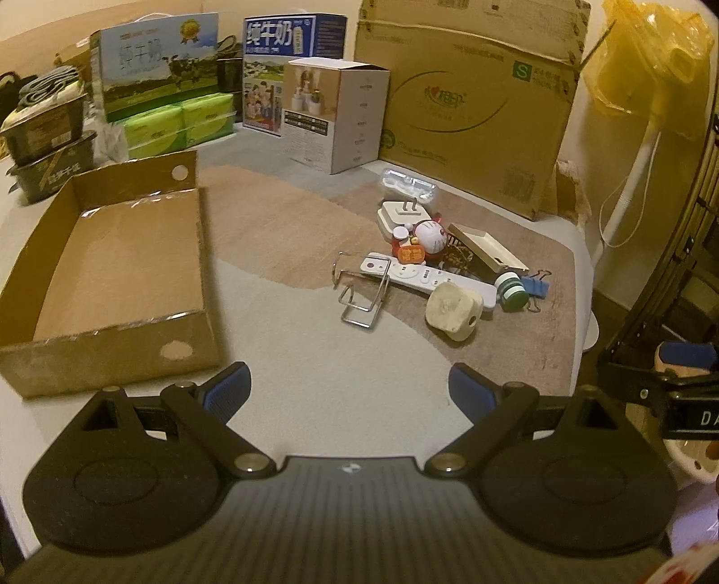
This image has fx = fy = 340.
camera distance: the spot at pixel 457,511 less than the spot at pixel 385,81? Answer in JSON. Answer: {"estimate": true}
camera distance: the spot at pixel 211,536 less than the spot at pixel 489,152? Answer in JSON. Answer: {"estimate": true}
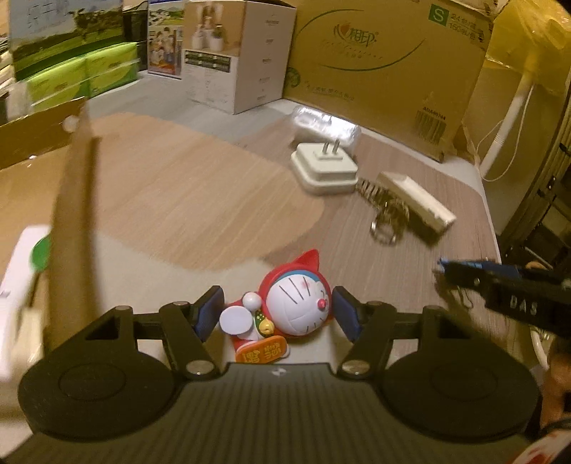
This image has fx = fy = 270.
camera distance: the spot at pixel 275,184 less than the spot at pixel 390,262? Answer in JSON. Answer: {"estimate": false}
camera distance: the spot at pixel 413,102 less than the spot at pixel 79,99? Answer in JSON. Answer: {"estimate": false}
